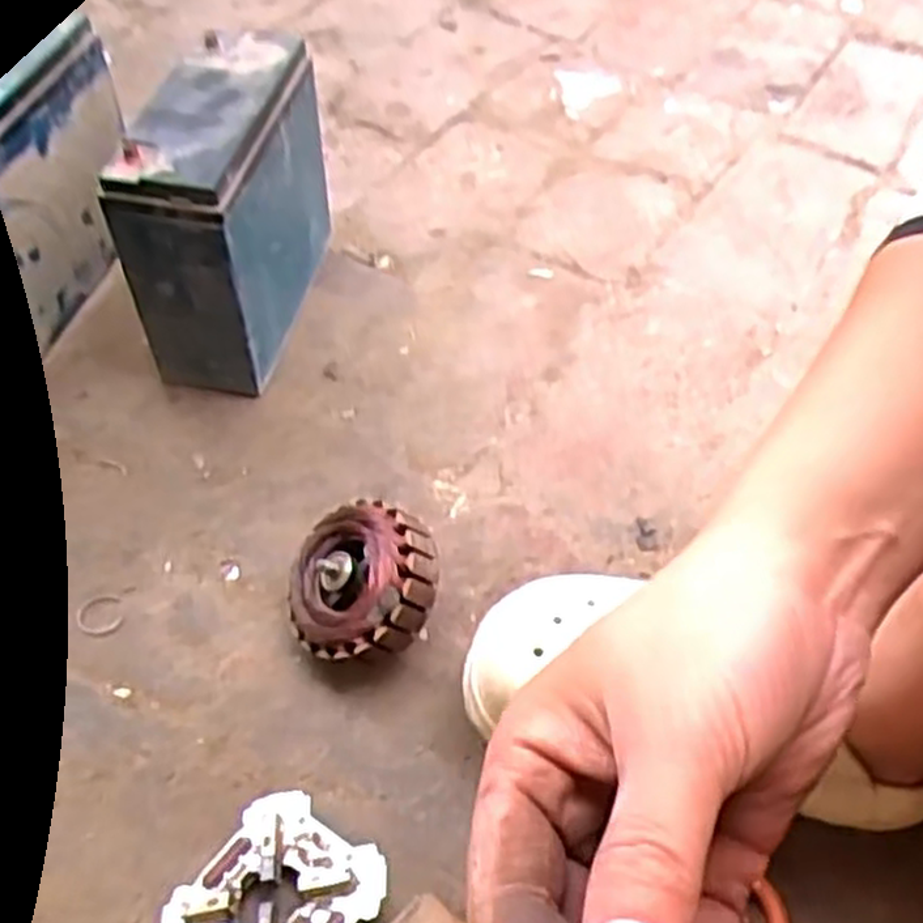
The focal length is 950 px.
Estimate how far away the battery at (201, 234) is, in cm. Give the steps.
Edges: (210, 29), (247, 397)
True size: about 25.4 cm
Size in the image = sqrt((247 - 210)^2 + (397 - 29)^2) = 370 px
Distance = focal length * true size / size in the image = 950 * 25.4 / 370 = 65.2 cm
